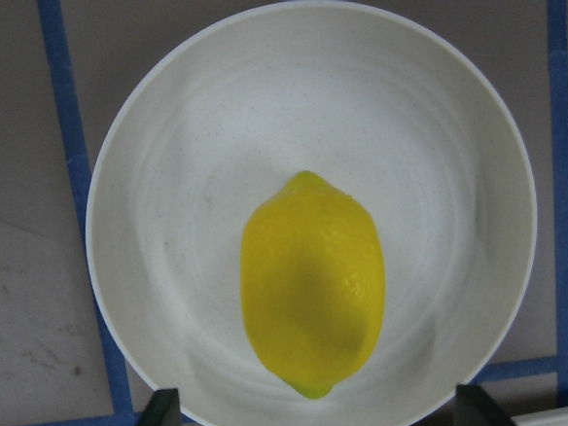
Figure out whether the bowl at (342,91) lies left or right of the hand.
right
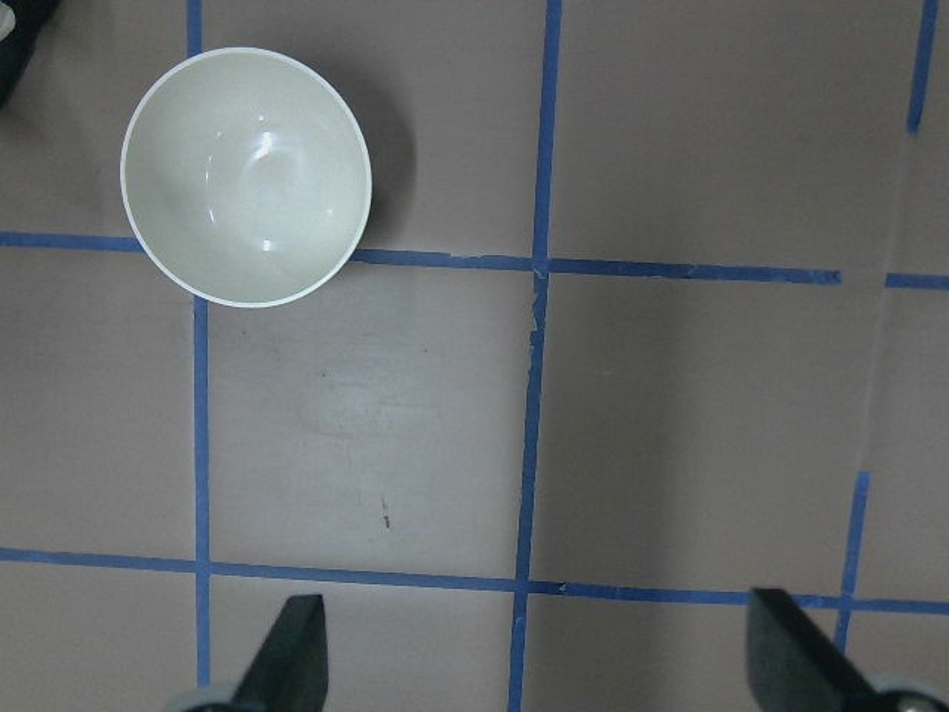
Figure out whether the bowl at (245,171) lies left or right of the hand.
left
